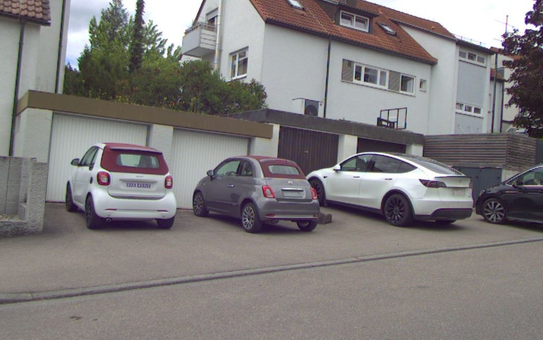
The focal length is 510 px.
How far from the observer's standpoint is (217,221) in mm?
11051

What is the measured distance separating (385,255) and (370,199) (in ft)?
13.5

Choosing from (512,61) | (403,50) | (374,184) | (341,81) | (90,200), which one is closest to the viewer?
(90,200)

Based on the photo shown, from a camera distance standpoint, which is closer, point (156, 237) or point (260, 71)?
point (156, 237)

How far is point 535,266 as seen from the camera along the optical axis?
7.98 metres

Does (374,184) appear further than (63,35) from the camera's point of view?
No

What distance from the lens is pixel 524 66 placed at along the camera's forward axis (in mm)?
31506

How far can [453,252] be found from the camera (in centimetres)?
905

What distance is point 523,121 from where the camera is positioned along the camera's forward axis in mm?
34089

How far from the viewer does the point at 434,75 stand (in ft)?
88.4

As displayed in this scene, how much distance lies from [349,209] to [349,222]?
2055mm

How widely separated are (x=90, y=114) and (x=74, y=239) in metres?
4.71

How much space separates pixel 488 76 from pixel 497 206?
61.4 feet

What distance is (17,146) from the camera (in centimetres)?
1131

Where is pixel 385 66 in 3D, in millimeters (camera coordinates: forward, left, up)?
(25730, -5637, 4972)

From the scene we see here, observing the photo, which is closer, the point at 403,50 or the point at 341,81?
the point at 341,81

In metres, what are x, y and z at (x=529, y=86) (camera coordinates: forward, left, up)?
(30.71, -14.86, 4.65)

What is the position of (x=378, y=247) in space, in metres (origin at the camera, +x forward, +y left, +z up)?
(9.16, -1.86, -1.30)

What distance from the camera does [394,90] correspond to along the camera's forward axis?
2598 cm

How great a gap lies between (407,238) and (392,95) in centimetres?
1683

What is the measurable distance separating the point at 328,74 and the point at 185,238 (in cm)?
1646

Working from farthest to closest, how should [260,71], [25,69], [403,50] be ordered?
[403,50] → [260,71] → [25,69]

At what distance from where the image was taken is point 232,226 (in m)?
10.6
